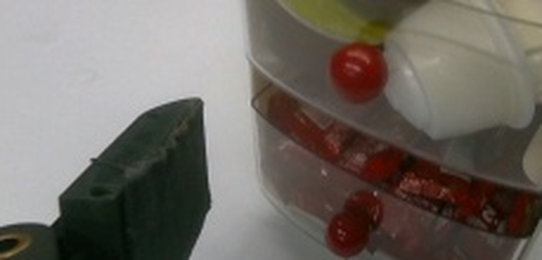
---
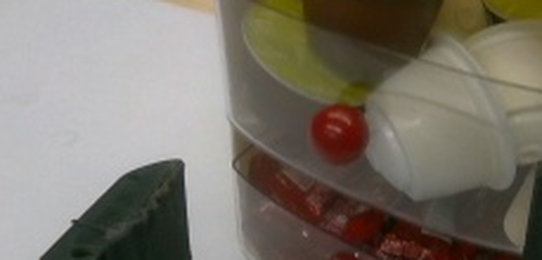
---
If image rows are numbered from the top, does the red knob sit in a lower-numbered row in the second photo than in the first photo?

No.

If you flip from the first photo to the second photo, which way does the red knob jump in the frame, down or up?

Down.

